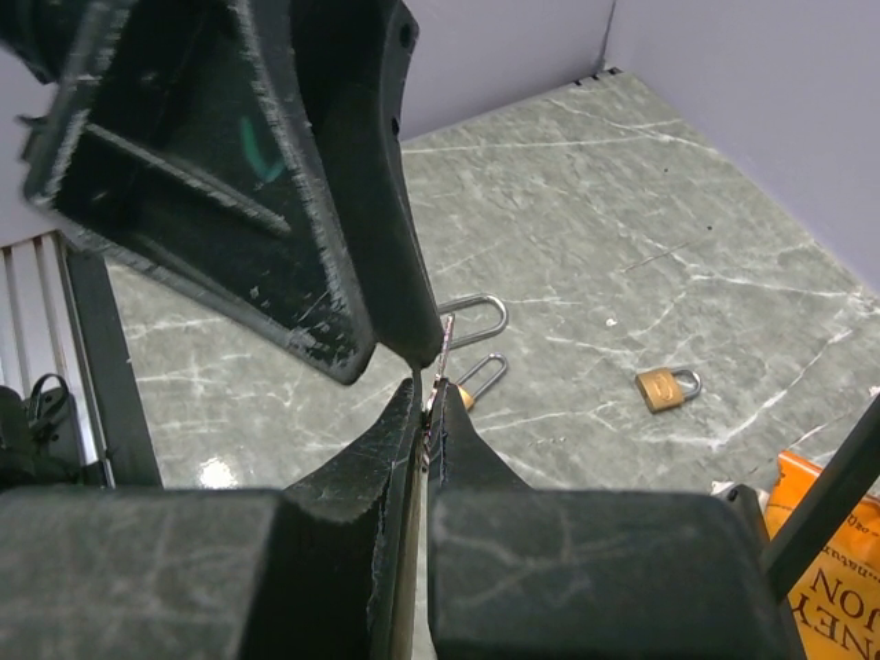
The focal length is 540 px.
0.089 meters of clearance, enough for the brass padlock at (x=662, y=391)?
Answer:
yes
